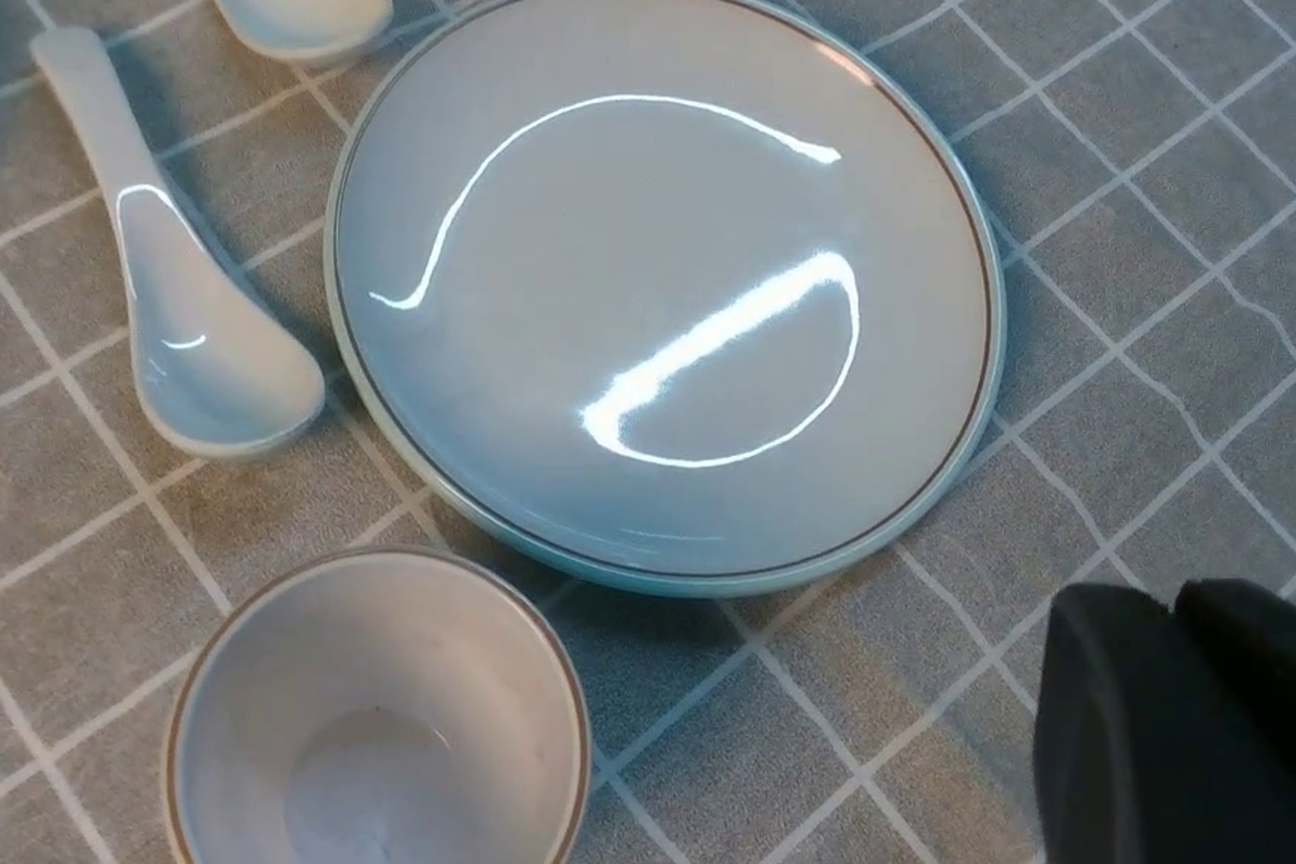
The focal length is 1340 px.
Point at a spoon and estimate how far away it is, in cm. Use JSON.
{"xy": [230, 382], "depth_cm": 33.0}
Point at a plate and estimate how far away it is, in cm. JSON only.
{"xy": [666, 303], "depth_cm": 36.4}
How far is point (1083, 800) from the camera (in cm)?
10.3
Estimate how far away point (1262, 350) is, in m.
0.40
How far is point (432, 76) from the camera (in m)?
0.37
